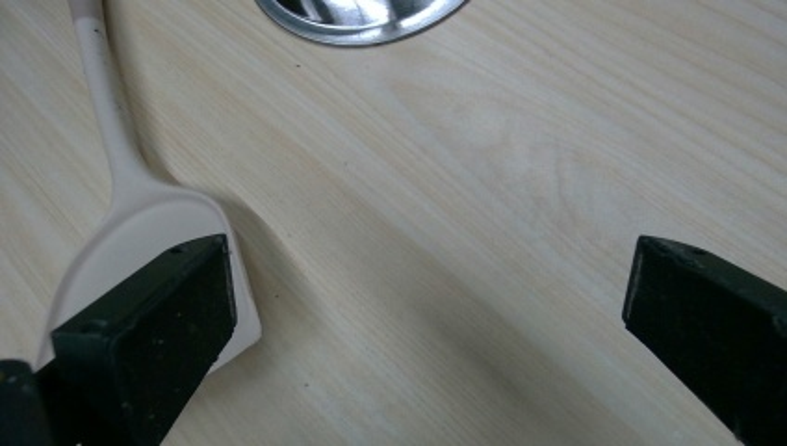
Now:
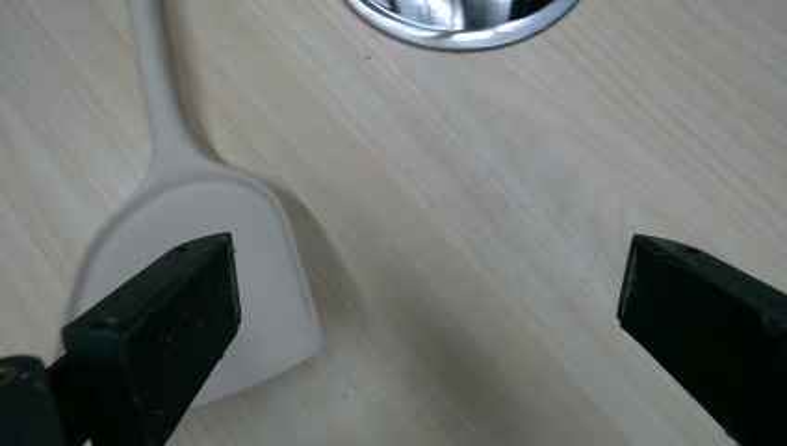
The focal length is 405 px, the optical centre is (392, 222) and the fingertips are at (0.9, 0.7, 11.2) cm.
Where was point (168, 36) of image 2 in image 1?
[123, 81]
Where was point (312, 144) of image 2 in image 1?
[255, 153]
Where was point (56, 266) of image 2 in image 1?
[41, 294]
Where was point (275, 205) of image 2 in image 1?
[220, 215]
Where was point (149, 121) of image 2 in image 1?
[107, 158]
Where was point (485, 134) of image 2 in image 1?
[413, 116]
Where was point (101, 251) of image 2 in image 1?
[77, 275]
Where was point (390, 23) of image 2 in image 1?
[314, 31]
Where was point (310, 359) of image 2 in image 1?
[271, 354]
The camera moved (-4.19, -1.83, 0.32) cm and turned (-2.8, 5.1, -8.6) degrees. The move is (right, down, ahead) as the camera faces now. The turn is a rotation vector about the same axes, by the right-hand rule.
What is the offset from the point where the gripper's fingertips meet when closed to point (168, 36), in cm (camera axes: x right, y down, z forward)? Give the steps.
Same point in image 1: (123, 81)
Lens distortion: small
Without the rotation = (123, 81) rotated by (2.8, -5.1, 8.6) degrees = (90, 3)
Disparity in x = 90 - 168 = -78 px
Pixels from centre = 90 - 392 = -302 px
Depth = (focal length * move right - pixels from centre * move ahead) / disparity = (405 * (-4.19) - (-302) * 0.32) / (-78) = (-1696.95 - (-96.64)) / (-78) = -1600.31 / (-78) = 20.5 cm
Right of the camera: about -11.5 cm
Down from the camera: about -9.5 cm
From the fingertips = (right, down, depth) - fingertips = (-11.5, -9.5, 20.5) - (0.9, 0.7, 11.2) = (-12.4, -10.2, 9.3) cm
Between the fingers? no
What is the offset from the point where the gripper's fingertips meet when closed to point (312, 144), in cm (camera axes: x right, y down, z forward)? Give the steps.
Same point in image 1: (255, 153)
Lens distortion: small
Without the rotation = (255, 153) rotated by (2.8, -5.1, 8.6) degrees = (226, 106)
Disparity in x = 226 - 312 = -86 px
Pixels from centre = 226 - 392 = -166 px
Depth = (focal length * move right - pixels from centre * move ahead) / disparity = (405 * (-4.19) - (-166) * 0.32) / (-86) = (-1696.95 - (-53.12)) / (-86) = -1643.83 / (-86) = 19.1 cm
Right of the camera = (x - centre x) * depth / focal length = (312 - 392) * 19.1 / 405 = -3.8 cm
Down from the camera = (y - centre y) * depth / focal length = (144 - 222) * 19.1 / 405 = -3.7 cm
From the fingertips = (right, down, depth) - fingertips = (-3.8, -3.7, 19.1) - (0.9, 0.7, 11.2) = (-4.7, -4.4, 7.9) cm
Between the fingers? no
